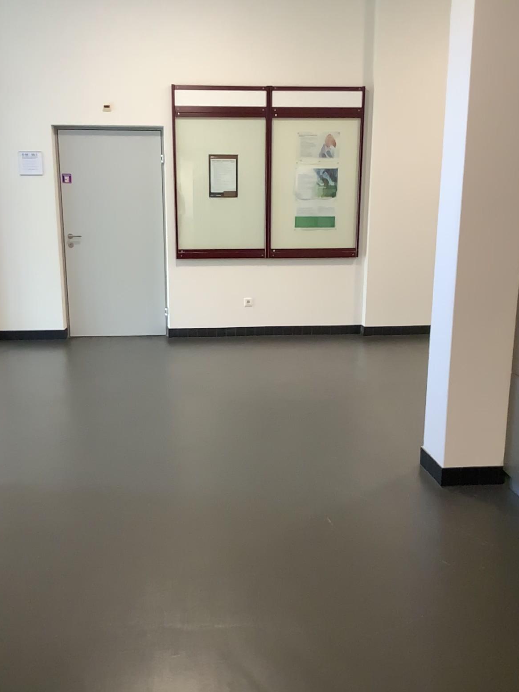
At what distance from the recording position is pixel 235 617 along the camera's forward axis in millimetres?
2443

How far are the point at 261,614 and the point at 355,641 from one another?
34 centimetres

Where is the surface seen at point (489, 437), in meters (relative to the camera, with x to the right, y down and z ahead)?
(1.14, 0.45, 3.57)

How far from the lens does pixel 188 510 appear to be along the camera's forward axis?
128 inches

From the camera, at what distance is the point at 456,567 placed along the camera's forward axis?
2.80 metres

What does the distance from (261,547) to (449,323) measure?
1379 mm

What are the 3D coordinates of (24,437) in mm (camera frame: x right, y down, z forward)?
(-1382, 537, 4153)

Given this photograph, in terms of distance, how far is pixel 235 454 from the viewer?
396 cm

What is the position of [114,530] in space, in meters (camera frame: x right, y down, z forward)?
(-0.62, 0.79, 3.04)

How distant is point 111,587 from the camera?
2.61m

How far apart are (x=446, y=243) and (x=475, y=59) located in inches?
31.6

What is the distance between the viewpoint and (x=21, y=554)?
2832mm

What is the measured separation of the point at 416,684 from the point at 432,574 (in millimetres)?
663

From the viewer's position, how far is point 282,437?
4.22 m

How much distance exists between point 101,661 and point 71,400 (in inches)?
113

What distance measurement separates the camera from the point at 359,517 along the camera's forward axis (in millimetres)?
3222

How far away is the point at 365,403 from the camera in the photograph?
4.86m
